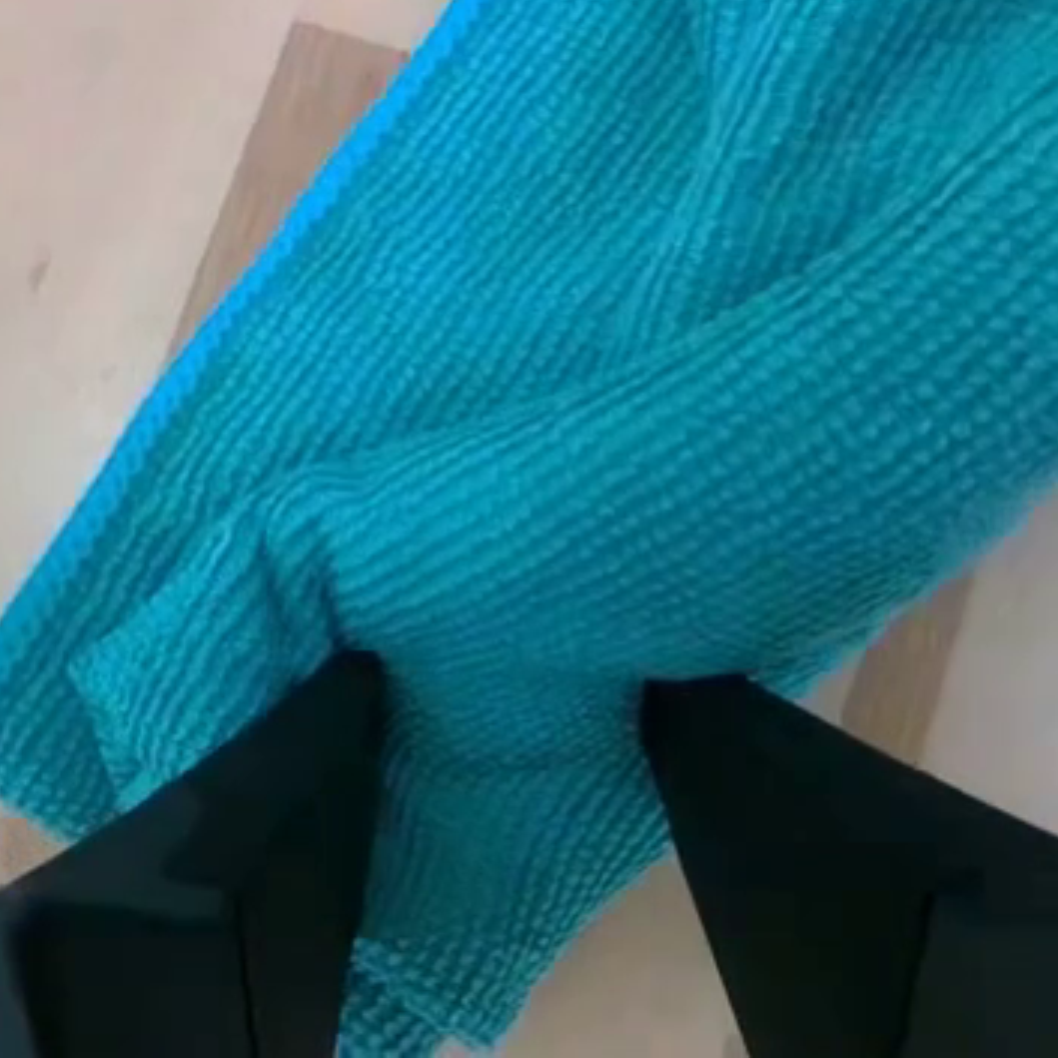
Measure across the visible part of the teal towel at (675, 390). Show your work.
Physical size: about 7.1 cm
Endpoints: (389, 86), (888, 617)
Size in the image = sqrt((888 - 389)^2 + (617 - 86)^2) = 729 px
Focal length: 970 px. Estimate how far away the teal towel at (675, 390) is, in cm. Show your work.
Depth = focal length * physical size / size in the image = 970 * 7.1 / 729 = 9.4 cm
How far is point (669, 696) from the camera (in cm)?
9.5
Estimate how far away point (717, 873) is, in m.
0.09
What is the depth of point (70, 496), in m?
0.10
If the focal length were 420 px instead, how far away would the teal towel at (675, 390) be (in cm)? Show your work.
Depth = focal length * physical size / size in the image = 420 * 7.1 / 729 = 4.1 cm
